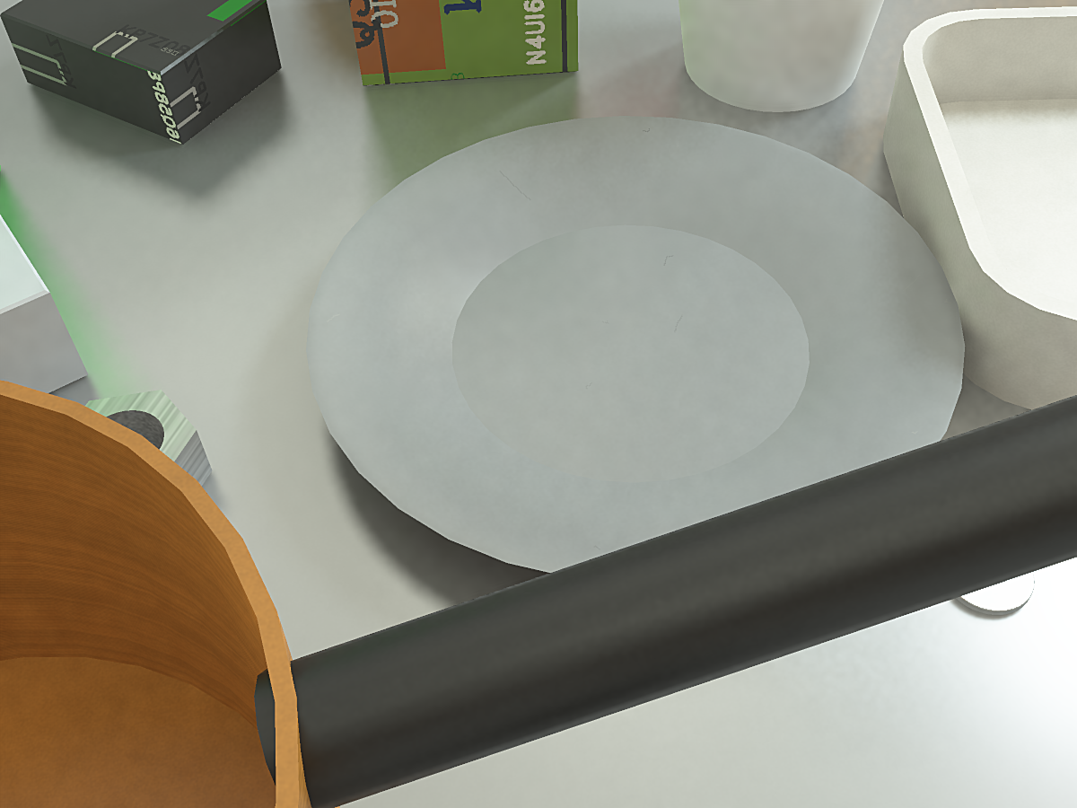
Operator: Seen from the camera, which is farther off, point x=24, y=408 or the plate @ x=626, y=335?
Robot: the plate @ x=626, y=335
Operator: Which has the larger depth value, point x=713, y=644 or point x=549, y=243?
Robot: point x=549, y=243
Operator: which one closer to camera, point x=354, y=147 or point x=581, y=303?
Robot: point x=581, y=303
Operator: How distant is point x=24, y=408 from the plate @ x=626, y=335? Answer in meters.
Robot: about 0.175 meters
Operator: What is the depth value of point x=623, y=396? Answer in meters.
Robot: about 0.322 meters
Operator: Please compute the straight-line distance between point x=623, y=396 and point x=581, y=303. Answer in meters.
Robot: about 0.038 meters
